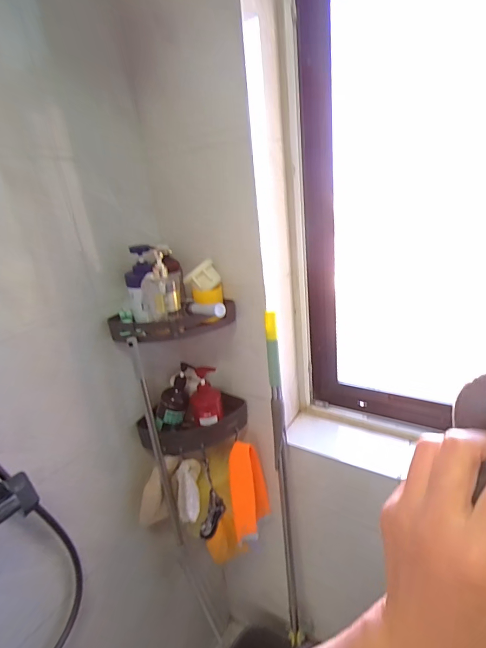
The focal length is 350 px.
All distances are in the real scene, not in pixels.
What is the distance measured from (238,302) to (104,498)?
24.13 inches

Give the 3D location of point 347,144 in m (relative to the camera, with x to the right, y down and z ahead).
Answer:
(0.245, -0.422, 0.821)

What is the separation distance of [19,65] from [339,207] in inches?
34.24

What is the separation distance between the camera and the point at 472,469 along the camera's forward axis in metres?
0.197

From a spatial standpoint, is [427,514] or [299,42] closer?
[427,514]

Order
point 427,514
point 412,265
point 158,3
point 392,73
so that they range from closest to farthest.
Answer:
1. point 427,514
2. point 158,3
3. point 392,73
4. point 412,265

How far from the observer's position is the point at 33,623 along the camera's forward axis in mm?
721

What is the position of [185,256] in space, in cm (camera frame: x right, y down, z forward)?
(-14.5, -17.1, 88.4)

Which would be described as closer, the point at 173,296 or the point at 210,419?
the point at 173,296

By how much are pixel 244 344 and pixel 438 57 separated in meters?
0.758

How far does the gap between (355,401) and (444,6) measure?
93.4 cm

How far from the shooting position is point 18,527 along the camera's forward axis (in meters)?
0.674

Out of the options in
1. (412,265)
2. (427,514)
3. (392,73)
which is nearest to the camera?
(427,514)

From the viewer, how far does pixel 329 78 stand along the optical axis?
0.773 meters

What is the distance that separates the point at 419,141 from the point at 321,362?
594mm

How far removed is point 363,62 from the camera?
0.766m

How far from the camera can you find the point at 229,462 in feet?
3.030

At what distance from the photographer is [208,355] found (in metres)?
1.012

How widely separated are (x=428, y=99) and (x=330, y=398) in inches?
30.57

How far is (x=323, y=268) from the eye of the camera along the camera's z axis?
0.915 metres

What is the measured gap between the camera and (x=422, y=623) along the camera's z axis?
198 mm

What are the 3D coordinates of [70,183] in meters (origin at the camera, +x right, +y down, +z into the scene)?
(-0.507, -0.414, 1.025)
